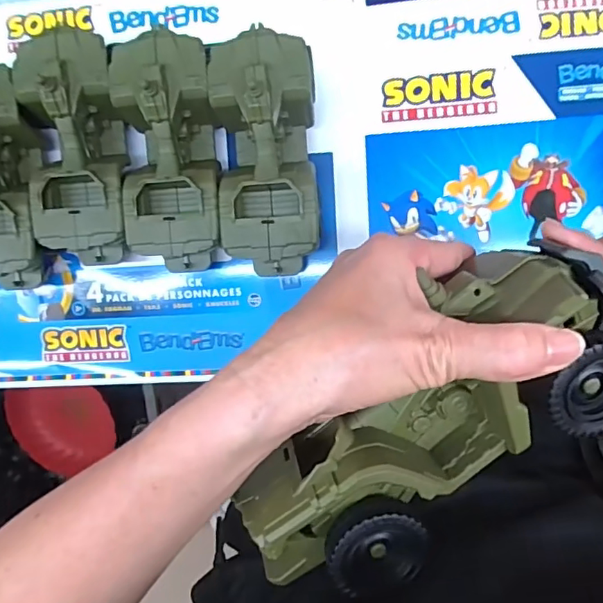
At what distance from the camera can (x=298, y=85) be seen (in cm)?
40.0

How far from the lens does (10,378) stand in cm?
52.6

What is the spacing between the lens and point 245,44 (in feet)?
1.321

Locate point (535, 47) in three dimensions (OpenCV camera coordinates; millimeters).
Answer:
(193, -210, 435)

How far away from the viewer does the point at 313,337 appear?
0.626 feet

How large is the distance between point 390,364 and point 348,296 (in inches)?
1.19

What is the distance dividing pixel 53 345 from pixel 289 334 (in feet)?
1.323

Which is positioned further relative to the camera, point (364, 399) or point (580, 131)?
point (580, 131)

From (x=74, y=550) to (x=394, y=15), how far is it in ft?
1.475

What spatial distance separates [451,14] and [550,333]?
35.6cm

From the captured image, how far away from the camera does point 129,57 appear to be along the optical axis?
41.3 cm

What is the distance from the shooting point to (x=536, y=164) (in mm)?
450

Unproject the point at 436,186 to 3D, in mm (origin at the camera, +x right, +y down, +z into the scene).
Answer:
(118, -101, 461)

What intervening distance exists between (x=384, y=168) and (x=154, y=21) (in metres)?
0.244

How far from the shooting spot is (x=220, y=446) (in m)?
0.191

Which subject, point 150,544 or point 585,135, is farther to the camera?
point 585,135

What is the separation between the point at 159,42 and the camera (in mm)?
410

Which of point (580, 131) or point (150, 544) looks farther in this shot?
point (580, 131)

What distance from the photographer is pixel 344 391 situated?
19.1cm

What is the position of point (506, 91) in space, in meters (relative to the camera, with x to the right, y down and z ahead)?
(0.173, -0.177, 0.444)

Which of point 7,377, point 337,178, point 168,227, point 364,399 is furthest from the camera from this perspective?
point 7,377

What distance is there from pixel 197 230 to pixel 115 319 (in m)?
0.151

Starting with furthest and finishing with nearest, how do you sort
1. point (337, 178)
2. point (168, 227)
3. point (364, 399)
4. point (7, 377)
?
1. point (7, 377)
2. point (337, 178)
3. point (168, 227)
4. point (364, 399)
